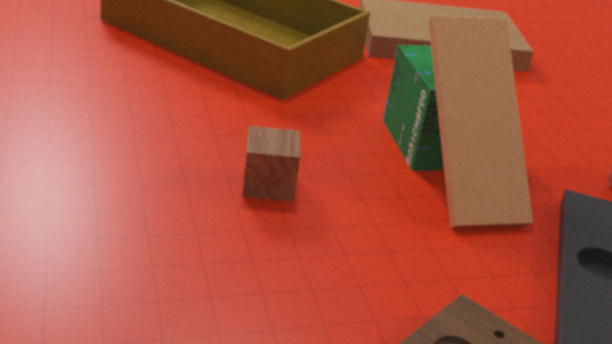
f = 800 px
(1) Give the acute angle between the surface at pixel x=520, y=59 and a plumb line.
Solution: 0°
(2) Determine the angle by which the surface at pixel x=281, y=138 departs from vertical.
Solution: 90°
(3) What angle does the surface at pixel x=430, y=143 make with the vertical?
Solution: 0°
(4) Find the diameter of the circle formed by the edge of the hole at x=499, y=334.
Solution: 0.7 cm
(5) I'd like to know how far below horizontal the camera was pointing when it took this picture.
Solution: 32°
